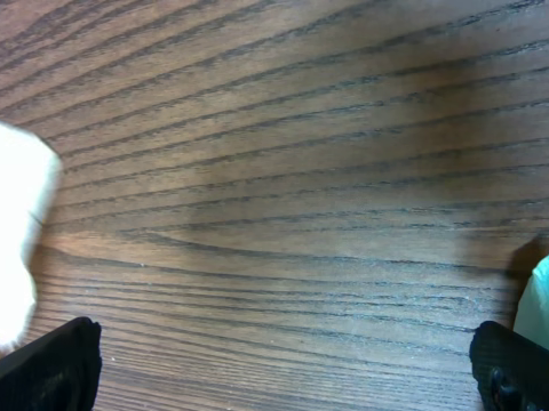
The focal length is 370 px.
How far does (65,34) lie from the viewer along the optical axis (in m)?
0.127

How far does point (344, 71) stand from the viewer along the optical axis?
0.100 metres

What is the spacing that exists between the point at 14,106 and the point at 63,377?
0.114m

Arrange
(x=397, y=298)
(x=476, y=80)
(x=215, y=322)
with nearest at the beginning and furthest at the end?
(x=476, y=80) < (x=397, y=298) < (x=215, y=322)

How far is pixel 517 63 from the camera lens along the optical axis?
0.085 m

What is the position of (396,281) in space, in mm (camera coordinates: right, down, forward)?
(39, 24, 116)

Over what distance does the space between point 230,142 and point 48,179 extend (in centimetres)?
8.5

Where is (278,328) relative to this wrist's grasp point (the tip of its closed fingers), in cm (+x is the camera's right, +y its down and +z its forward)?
(-0.3, 1.2, 4.4)

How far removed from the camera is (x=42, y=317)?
0.623ft

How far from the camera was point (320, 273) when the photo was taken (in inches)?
4.89

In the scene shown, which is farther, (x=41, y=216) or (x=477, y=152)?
(x=41, y=216)

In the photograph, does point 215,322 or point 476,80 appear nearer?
point 476,80

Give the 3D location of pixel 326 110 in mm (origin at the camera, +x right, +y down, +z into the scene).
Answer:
(15, -27, 105)

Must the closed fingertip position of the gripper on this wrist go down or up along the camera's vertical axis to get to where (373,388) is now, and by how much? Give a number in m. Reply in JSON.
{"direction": "down", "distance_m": 0.033}

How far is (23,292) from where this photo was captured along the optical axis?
0.188 metres

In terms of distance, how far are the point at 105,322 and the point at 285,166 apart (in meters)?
0.119

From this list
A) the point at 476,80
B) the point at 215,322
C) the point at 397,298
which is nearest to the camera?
the point at 476,80

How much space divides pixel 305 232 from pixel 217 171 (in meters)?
0.035

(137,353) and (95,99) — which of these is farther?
(137,353)

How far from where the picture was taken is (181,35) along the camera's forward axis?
11.3 centimetres

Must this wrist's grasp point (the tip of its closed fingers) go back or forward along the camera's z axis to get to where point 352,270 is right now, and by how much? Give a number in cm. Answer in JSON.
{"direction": "forward", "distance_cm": 2.5}

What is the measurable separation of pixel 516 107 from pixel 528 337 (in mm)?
62

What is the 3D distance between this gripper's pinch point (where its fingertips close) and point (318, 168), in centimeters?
4.9

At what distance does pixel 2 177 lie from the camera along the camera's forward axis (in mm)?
163

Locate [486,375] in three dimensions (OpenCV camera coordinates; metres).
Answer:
(0.052, 0.041, 0.087)

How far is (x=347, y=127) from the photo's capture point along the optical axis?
0.105 m

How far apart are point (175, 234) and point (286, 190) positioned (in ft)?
0.161
